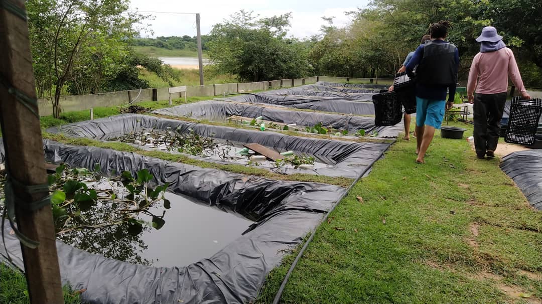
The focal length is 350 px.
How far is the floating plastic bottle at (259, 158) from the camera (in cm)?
560.9
